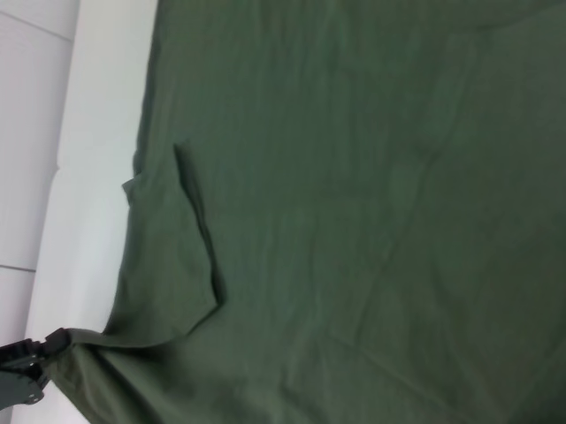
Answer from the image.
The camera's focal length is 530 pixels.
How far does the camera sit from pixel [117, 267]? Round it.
59 centimetres.

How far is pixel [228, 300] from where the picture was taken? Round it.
41 centimetres.

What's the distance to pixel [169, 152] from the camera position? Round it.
53 centimetres.

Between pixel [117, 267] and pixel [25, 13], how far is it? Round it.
53 centimetres.

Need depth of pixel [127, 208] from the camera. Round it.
60 centimetres.

